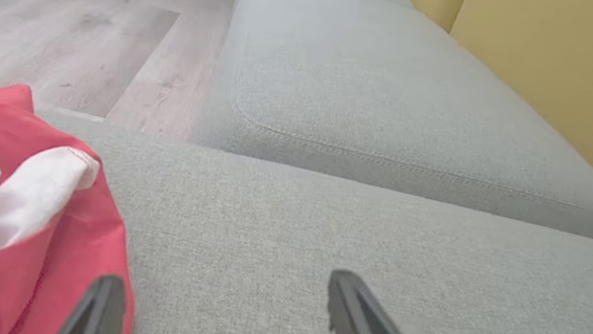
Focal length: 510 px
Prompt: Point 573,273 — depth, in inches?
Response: It's about 16.0in away.

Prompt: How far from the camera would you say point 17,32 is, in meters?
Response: 1.612m.

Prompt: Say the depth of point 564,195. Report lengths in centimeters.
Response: Its depth is about 68.9cm.

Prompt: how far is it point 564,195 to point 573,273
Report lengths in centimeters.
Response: approx 31.2cm

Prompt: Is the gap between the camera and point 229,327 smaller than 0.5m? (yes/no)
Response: yes

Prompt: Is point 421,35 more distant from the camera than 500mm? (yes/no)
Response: yes

